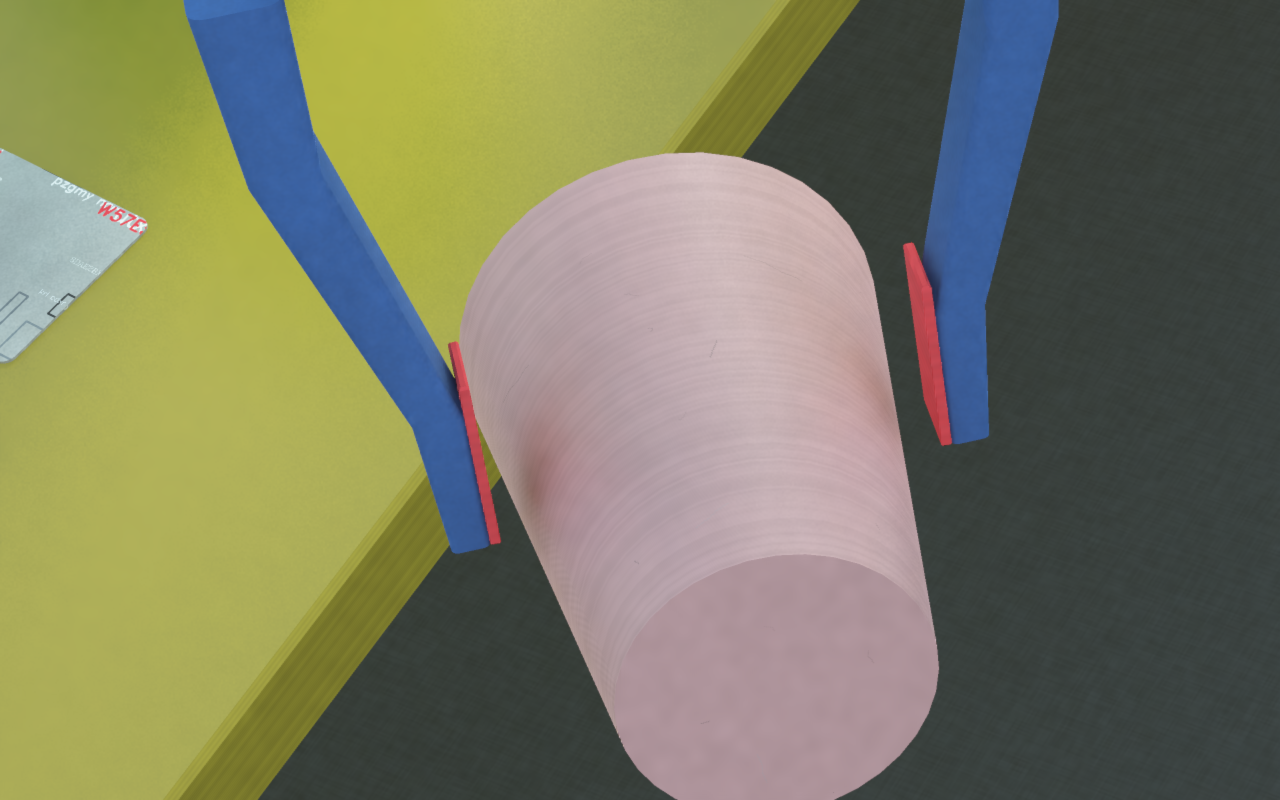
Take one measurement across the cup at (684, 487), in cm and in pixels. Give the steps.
Physical span: about 6.3 cm
Edges: (520, 516), (902, 449)
Apparent span = sqrt((902 - 520)^2 + (516 - 449)^2) = 388 px
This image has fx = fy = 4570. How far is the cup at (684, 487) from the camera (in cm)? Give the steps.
Depth = focal length * physical span / apparent span = 4570 * 6.3 / 388 = 74.2 cm
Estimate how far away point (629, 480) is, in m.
0.708
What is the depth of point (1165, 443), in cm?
190.9
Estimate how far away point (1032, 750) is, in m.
1.816
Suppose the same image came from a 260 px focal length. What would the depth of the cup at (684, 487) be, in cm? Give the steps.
Depth = focal length * physical span / apparent span = 260 * 6.3 / 388 = 4.2 cm
